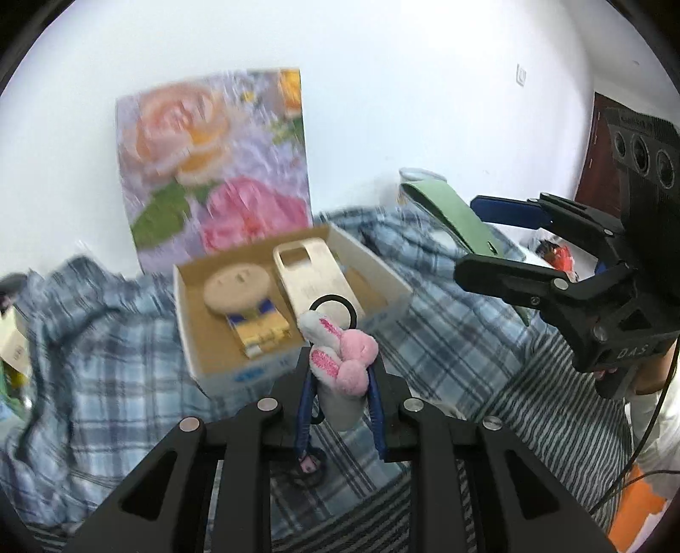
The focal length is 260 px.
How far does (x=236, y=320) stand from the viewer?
0.852 feet

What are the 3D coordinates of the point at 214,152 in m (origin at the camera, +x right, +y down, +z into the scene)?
(-0.183, -0.195, 0.313)

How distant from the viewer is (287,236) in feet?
1.197

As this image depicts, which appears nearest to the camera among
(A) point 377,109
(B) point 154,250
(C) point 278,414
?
(C) point 278,414

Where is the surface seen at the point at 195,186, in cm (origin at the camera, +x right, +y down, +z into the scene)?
(-21.0, -14.5, 31.9)

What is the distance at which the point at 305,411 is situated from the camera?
8.0 cm

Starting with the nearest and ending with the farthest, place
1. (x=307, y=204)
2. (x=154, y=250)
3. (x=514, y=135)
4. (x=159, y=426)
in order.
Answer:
(x=159, y=426), (x=154, y=250), (x=307, y=204), (x=514, y=135)

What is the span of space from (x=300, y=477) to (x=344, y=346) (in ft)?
0.460

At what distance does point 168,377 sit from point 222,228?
0.771 feet

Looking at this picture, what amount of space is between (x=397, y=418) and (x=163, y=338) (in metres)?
0.287

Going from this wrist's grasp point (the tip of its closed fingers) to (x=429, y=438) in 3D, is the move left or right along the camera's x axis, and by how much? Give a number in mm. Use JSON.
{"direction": "right", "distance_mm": 26}

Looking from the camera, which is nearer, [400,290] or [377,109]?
[400,290]

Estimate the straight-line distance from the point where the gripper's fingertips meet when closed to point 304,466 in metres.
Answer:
0.118

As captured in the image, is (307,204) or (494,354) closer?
(494,354)

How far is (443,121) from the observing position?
56.3cm

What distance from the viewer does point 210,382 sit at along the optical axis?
187 mm

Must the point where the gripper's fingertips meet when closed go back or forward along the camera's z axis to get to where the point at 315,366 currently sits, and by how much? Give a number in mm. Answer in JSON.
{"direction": "back", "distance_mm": 28}

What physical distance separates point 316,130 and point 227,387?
17.51 inches

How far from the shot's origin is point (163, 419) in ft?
0.595

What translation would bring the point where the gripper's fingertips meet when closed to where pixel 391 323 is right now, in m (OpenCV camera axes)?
(0.060, 0.007, 0.168)

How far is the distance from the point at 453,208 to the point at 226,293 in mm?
231

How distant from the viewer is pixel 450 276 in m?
0.367

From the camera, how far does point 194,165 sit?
30.6 centimetres

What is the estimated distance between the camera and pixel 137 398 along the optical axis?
19.0 cm

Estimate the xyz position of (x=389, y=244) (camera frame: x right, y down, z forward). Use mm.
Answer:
(76, -65, 394)

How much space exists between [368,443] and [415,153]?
0.634 meters

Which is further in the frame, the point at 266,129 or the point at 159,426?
the point at 266,129
